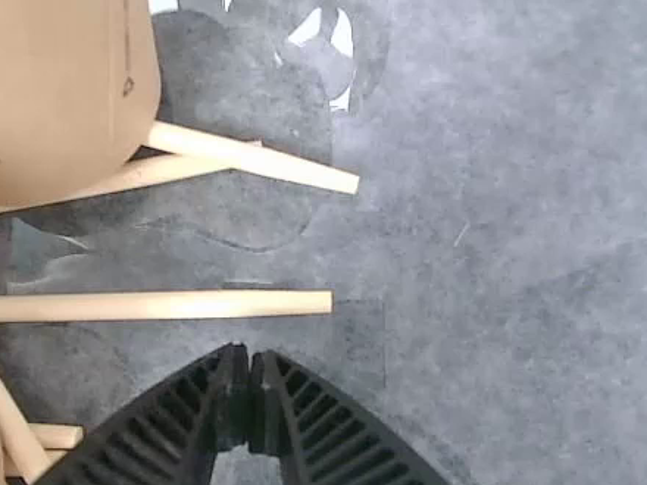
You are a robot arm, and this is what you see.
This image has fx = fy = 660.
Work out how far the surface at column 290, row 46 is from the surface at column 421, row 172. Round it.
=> 4 cm
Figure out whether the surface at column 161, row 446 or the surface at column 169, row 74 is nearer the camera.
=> the surface at column 161, row 446
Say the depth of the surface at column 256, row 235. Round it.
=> 14 cm
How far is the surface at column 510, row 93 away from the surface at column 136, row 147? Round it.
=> 8 cm
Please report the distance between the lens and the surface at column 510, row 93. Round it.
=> 15 cm
